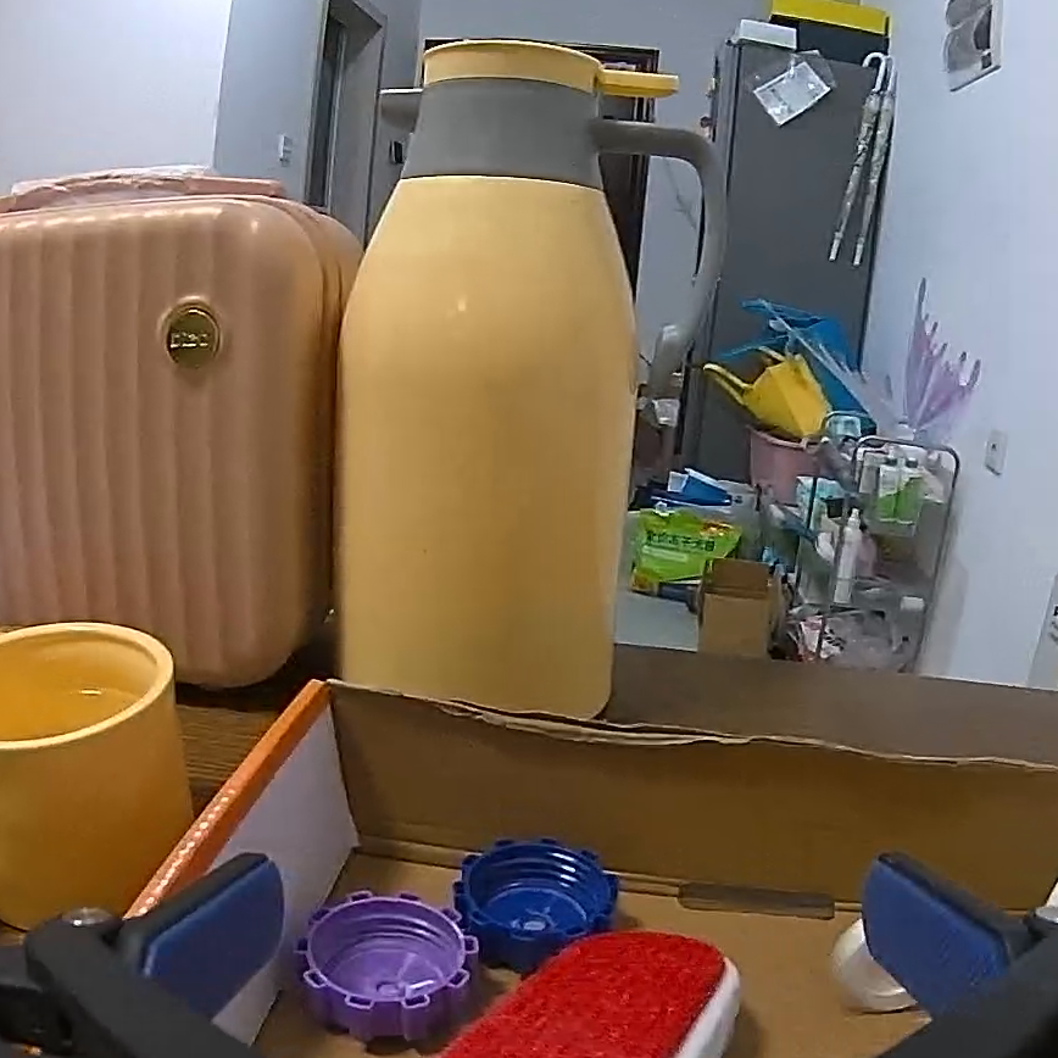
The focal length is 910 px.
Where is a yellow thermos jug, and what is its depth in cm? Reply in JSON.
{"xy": [488, 388], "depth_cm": 36.1}
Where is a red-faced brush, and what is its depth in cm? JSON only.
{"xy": [629, 1020], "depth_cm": 20.3}
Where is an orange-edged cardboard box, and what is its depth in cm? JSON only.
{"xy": [745, 845], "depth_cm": 31.6}
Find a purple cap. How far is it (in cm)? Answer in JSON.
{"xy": [385, 965], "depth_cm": 25.9}
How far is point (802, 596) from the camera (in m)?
2.201
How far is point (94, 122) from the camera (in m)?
2.152
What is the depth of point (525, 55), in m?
0.326
